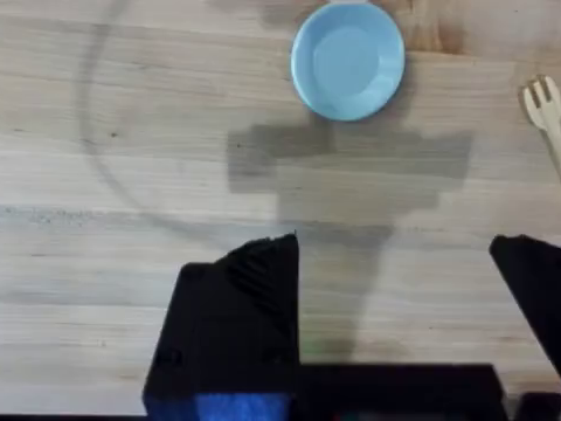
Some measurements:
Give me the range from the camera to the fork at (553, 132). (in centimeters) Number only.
32.6
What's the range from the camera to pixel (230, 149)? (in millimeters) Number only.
327
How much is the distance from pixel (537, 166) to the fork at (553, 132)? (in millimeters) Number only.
28
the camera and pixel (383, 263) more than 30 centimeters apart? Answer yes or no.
Yes.
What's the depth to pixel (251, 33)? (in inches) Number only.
11.7
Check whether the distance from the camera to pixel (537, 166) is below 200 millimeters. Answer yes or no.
No.
